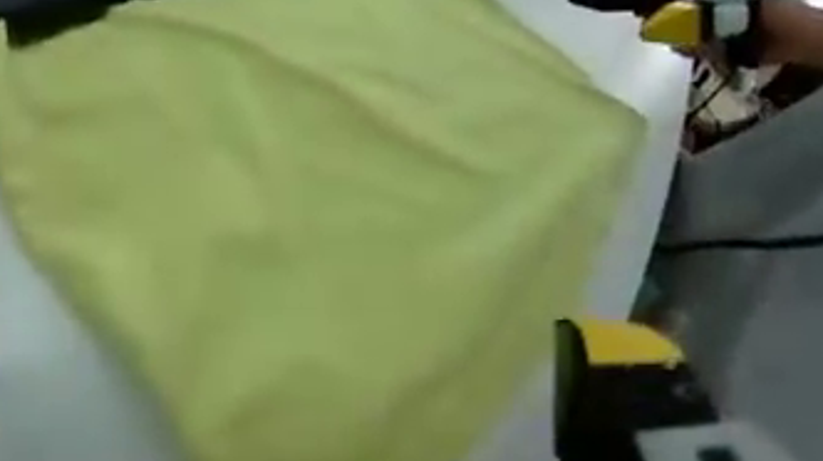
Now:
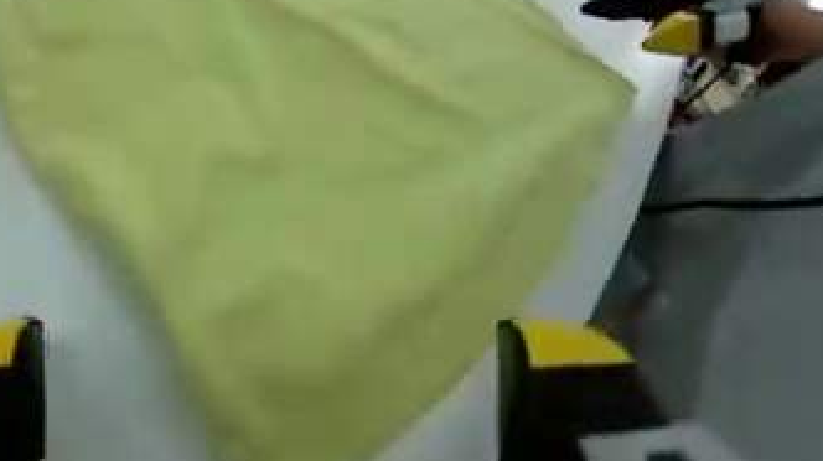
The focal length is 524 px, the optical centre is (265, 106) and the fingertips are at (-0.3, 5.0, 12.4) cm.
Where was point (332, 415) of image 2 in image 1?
out of view
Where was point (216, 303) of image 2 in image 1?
[226, 394]
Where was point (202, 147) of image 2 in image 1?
[205, 227]
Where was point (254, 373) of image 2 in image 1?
out of view
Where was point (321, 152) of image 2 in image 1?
[325, 224]
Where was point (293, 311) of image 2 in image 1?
[304, 397]
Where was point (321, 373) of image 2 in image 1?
[334, 454]
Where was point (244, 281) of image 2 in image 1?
[253, 371]
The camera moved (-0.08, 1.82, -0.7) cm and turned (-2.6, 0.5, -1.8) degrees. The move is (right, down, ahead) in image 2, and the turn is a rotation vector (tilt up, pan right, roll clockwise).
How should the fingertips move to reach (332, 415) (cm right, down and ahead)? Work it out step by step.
Match in image 1: out of view, so can't triangulate
Estimated depth ≈ 13.0 cm
Right of the camera ≈ 1.9 cm
Down from the camera ≈ 8.8 cm
Offset = (right, down, depth) - fingertips = (1.9, 8.8, 13.0) - (-0.3, 5.0, 12.4) = (2.2, 3.8, 0.6) cm
Between the fingers? no
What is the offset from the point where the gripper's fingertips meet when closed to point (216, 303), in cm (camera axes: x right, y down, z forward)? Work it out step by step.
Match in image 1: (226, 394)
Lens distortion: too large to triangulate
Estimated depth ≈ 14.1 cm
Right of the camera ≈ -1.4 cm
Down from the camera ≈ 5.6 cm
Offset = (right, down, depth) - fingertips = (-1.4, 5.6, 14.1) - (-0.3, 5.0, 12.4) = (-1.1, 0.6, 1.7) cm
Between the fingers? no
